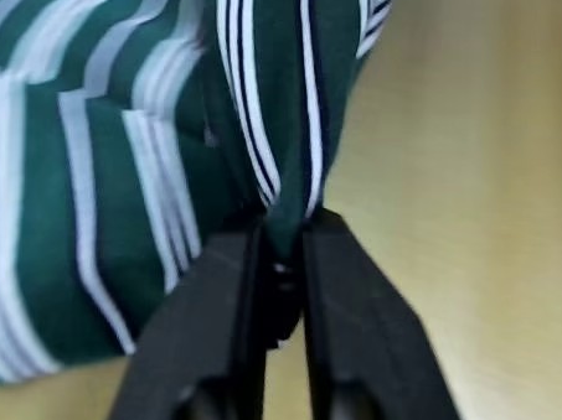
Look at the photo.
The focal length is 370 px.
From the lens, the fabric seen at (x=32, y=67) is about 6 in away.
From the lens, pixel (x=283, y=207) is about 3 in away.
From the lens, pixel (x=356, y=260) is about 3 in away.
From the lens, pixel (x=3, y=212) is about 5 in away.
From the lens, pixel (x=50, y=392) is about 5 in away.
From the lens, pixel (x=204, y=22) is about 6 in away.
